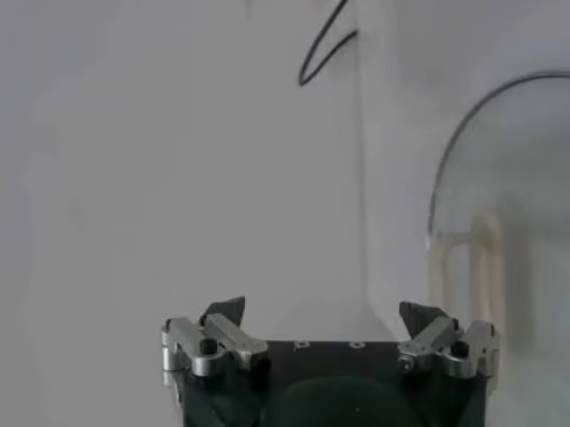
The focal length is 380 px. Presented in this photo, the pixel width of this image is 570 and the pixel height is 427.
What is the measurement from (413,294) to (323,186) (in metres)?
0.25

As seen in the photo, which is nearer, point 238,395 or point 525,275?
point 238,395

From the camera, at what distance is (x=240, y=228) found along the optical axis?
0.64m

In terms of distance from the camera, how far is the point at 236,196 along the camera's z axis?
63.5 centimetres

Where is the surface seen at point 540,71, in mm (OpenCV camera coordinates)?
(165, -92, 237)

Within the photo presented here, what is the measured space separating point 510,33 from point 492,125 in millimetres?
65

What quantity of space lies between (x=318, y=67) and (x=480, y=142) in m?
0.38

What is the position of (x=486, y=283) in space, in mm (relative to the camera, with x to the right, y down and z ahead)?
(170, 59, 312)

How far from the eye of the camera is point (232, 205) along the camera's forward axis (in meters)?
0.64

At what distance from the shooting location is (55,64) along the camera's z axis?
1.899 ft

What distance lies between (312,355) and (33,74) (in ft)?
2.06

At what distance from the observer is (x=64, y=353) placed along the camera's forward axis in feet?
2.11

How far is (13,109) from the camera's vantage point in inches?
23.00

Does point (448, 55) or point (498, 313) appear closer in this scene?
point (498, 313)

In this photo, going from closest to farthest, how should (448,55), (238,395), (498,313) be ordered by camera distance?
(238,395) → (498,313) → (448,55)

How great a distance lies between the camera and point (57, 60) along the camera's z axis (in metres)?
0.58

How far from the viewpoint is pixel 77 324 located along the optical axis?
0.64m

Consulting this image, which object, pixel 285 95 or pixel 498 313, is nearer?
pixel 498 313

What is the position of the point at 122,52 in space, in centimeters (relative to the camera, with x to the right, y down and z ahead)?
(-24.5, -24.2, 58.6)

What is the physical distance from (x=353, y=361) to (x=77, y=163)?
588mm

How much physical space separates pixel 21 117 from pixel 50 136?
47 mm

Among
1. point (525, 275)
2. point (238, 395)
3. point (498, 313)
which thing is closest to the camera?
point (238, 395)

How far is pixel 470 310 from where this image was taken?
0.34 meters
